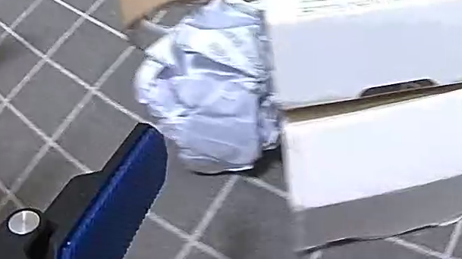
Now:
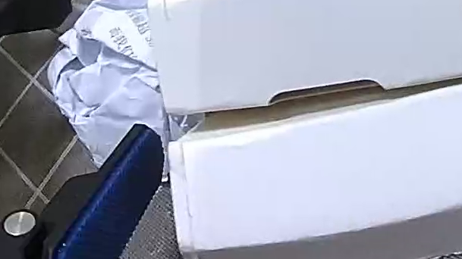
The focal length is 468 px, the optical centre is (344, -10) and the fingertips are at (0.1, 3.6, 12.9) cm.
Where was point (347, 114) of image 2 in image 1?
[409, 104]
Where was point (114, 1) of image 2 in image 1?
[202, 22]
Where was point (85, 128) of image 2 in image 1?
[180, 126]
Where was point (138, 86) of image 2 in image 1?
[236, 89]
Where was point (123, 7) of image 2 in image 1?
[212, 27]
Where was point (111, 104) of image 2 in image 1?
[211, 104]
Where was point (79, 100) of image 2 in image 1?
[178, 102]
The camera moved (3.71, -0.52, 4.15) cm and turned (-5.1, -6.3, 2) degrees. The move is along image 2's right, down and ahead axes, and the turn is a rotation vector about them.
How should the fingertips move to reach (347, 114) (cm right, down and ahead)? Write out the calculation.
In image 1: (409, 104)
Lens distortion: small
Without the rotation = (409, 104) rotated by (5.1, 6.3, -2) degrees = (464, 59)
Disparity in x = 464 − 347 = 117 px
Pixels from centre = 464 − 344 = 120 px
Depth = (focal length × move right − pixels from centre × move ahead) ÷ disparity = (468 × 3.71 − 120 × 4.15) ÷ 117 = (1736.28 − 498) ÷ 117 = 1238.28 ÷ 117 = 10.6 cm
Right of the camera = (x − centre x) × depth ÷ focal length = (347 − 344) × 10.6 ÷ 468 = 0.1 cm
Down from the camera = (y − centre y) × depth ÷ focal length = (114 − (-10)) × 10.6 ÷ 468 = 2.8 cm
Offset = (right, down, depth) − fingertips = (0.1, 2.8, 10.6) − (0.1, 3.6, 12.9) = (0.0, -0.8, -2.3) cm
Is that point where the fingertips would close? maybe
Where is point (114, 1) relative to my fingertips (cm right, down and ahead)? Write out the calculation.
In image 1: (202, 22)
Lens distortion: too large to triangulate
Estimated depth ≈ 13.1 cm
Right of the camera ≈ -7.1 cm
Down from the camera ≈ 0.4 cm
Offset = (right, down, depth) − fingertips = (-7.1, 0.4, 13.1) − (0.1, 3.6, 12.9) = (-7.2, -3.2, 0.2) cm
Is that point where the fingertips would close? no
